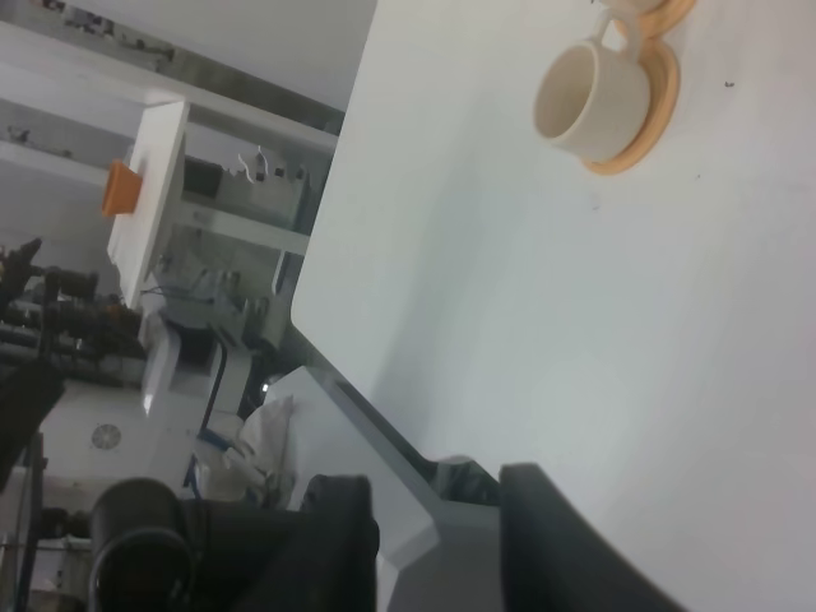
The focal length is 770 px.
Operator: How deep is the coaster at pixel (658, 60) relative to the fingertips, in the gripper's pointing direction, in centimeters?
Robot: 28.9 centimeters.
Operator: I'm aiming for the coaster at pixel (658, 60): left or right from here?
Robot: Right.
